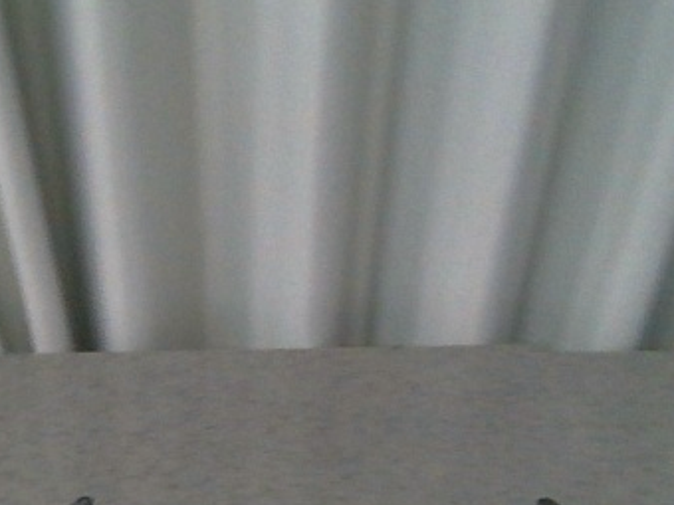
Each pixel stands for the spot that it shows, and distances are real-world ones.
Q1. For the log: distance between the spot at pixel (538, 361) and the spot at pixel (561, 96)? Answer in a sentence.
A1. From the spot at pixel (538, 361) to the spot at pixel (561, 96) it is 194 millimetres.

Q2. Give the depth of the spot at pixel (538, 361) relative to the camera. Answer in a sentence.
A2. The spot at pixel (538, 361) appears at a camera distance of 620 millimetres.

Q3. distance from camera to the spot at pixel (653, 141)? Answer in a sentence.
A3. From the lens, the spot at pixel (653, 141) is about 563 millimetres away.

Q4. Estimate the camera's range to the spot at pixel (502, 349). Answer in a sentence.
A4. From the lens, the spot at pixel (502, 349) is about 633 millimetres away.

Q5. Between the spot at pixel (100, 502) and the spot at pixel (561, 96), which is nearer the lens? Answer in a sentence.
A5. Of the spot at pixel (561, 96) and the spot at pixel (100, 502), the one in front from the camera's view is the spot at pixel (100, 502).

